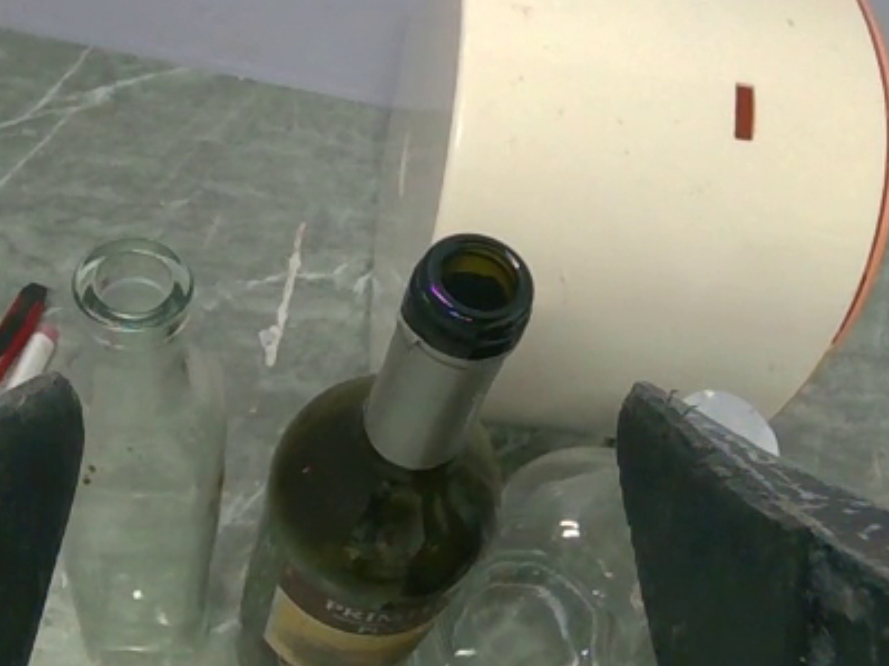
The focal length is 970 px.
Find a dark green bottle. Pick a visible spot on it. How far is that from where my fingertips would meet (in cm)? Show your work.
Where the fingertips would meet: pixel (345, 397), depth ~ 14.9 cm
Dark green bottle: pixel (384, 473), depth ~ 27.4 cm
Ahead = object depth - fingertip depth = 27.4 - 14.9 = 12.5 cm
Right of the fingertips ~ 0.6 cm
Down from the fingertips ~ 3.6 cm
Distance = sqrt(ahead**2 + right**2 + down**2) = sqrt(12.5**2 + 0.6**2 + 3.6**2) = 13.0 cm
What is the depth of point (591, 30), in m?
0.355
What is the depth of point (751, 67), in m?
0.359
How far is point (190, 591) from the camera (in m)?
0.362
